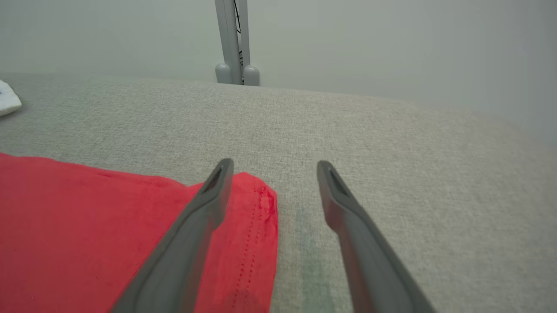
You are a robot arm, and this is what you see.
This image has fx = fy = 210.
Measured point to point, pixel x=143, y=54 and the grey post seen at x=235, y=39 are 24 centimetres apart.
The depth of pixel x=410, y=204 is 15 centimetres.
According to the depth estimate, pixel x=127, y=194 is 14 centimetres from the camera.
